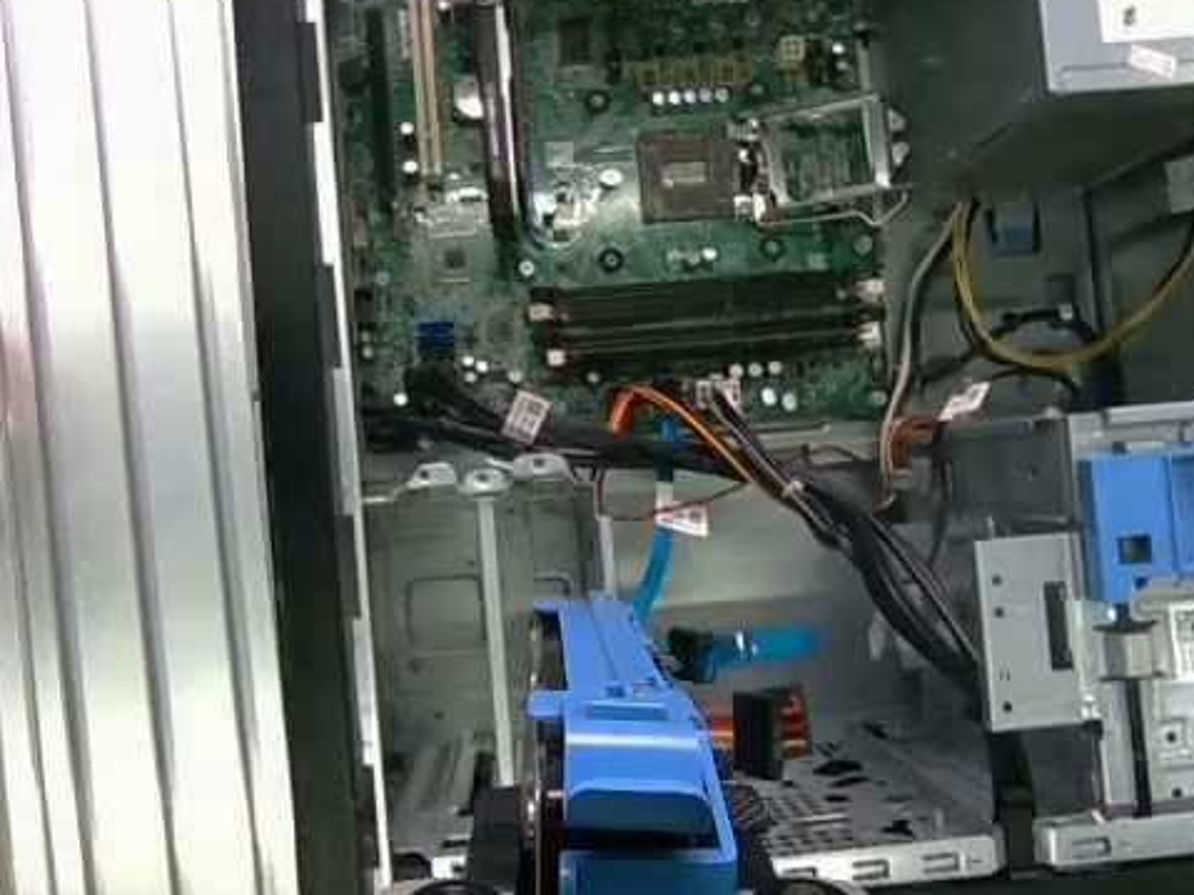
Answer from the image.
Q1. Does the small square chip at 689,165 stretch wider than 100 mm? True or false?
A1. false

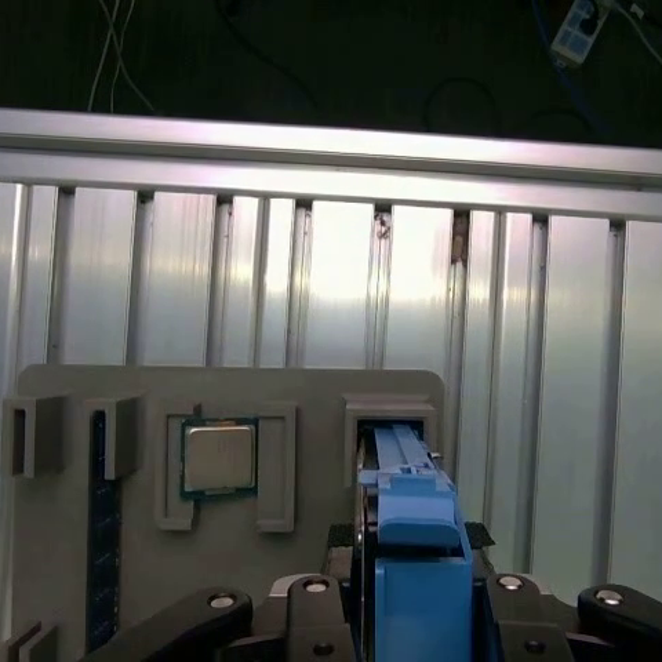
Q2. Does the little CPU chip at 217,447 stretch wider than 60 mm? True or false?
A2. false

